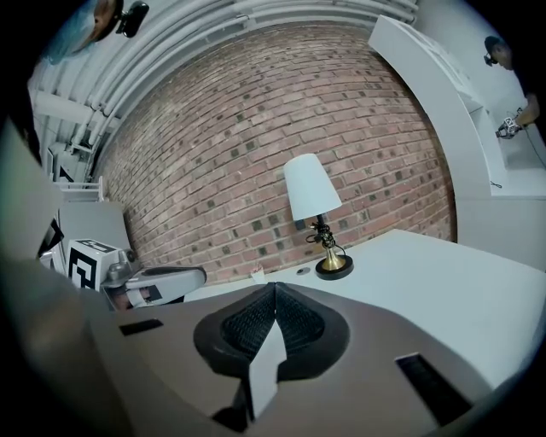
how far apart point column 219, row 142 and point column 225, row 175
A) 9.7cm B) 5.2cm C) 33.8cm D) 18.1cm
Answer:
D
Which one is more distant from the lens: point column 225, row 175 or point column 188, row 276?
A) point column 188, row 276 B) point column 225, row 175
Answer:
B
camera to point column 325, row 287 longer than camera to point column 345, row 108?
A) Yes B) No
Answer:
B
So how far away from us is point column 219, row 142 in this picture?
A) 55.1cm B) 27.3cm
Answer:
A
What distance separates point column 289, row 147 from the camera?
A) 81.6cm B) 32.7cm C) 20.7cm D) 51.7cm
Answer:
D
